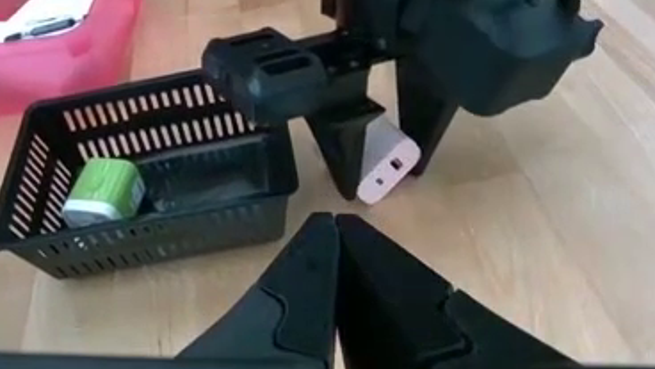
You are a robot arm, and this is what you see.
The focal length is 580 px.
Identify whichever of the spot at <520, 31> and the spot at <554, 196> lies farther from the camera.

The spot at <554, 196>.

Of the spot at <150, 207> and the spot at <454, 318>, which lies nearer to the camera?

The spot at <454, 318>.

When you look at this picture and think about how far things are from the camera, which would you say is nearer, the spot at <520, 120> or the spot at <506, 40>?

The spot at <506, 40>.

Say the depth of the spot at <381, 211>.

Roughly 12.8 inches.

